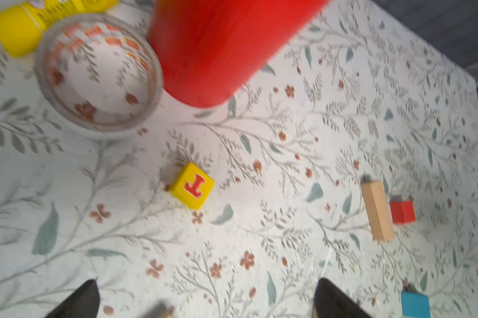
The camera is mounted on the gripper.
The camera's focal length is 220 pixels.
**Question:** In the gripper's frame, what is the left/right and up/down move toward the red cup (centimeters)? Number only. Positive means right and up.
**Answer:** (1.3, 10.3)

**Question:** How far the fingers are from the glue stick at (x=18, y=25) (centimeters)? Number only.
**Answer:** 20.1

**Question:** how far is the hand from the yellow block at (x=192, y=187) at the finger tips
[centimeters] Number only.
**Answer:** 10.4

**Question:** Estimate how much forward motion is left before the fingertips come level with the red cup. [centimeters] Number only.
**Answer:** 8.6

